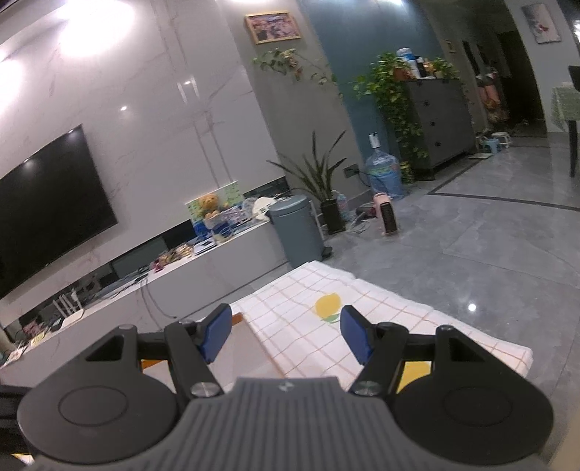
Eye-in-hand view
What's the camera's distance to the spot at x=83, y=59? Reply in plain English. Around 1.15 m.
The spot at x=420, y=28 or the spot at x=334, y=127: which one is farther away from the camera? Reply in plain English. That's the spot at x=420, y=28.
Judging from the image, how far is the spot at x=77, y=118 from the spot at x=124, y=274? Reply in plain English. My estimate is 1.08 m.
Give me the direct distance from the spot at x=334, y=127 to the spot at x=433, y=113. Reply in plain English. The distance is about 1.04 m.
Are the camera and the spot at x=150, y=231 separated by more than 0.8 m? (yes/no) Yes.
